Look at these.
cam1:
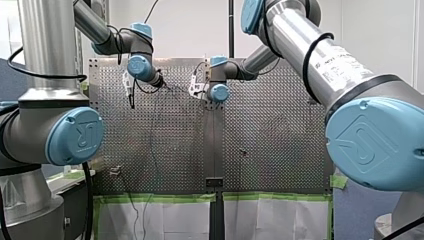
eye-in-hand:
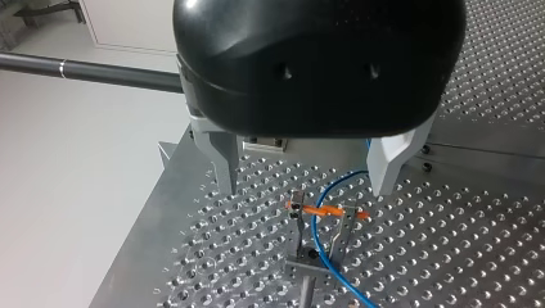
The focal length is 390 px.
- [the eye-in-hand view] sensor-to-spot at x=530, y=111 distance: 1.7 ft
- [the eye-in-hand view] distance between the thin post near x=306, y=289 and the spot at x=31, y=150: 5.3 ft
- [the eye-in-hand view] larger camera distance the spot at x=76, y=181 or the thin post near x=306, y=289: the spot at x=76, y=181
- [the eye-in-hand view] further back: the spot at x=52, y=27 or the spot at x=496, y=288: the spot at x=52, y=27
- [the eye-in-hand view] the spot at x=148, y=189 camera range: 4.6 ft
